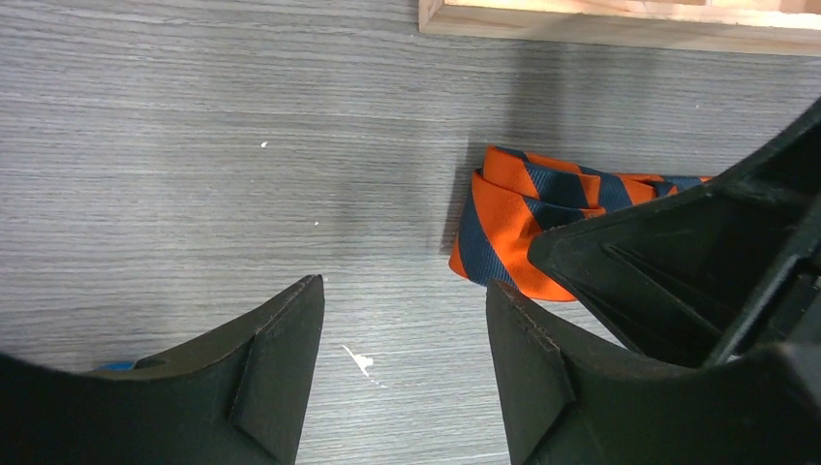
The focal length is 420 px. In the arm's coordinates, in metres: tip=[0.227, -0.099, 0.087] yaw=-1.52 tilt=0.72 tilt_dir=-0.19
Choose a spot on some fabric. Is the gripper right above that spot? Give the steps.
Fabric: pixel (537, 193)
Going straight down, the gripper lands at: (376, 244)
Error right in the picture ≈ 0.065 m
Error up in the picture ≈ 0.029 m
Picture right, in the arm's axes = (cos(yaw), sin(yaw)) = (cos(-1.52), sin(-1.52)) = (0.051, -0.999)
Picture up, in the arm's axes = (-sin(yaw), cos(yaw)) = (0.999, 0.051)
Move = error right × picture right + error up × picture up = 0.065 × (0.051, -0.999) + 0.029 × (0.999, 0.051) = (0.032, -0.063) m
Goal = tip + move = (0.227, -0.099) + (0.032, -0.063) = (0.259, -0.162) m
Distance to move = √(0.032² + (-0.063)²) = 0.071 m
Lined up (within 0.02 m)? 0.071 ≥ 0.02, so no
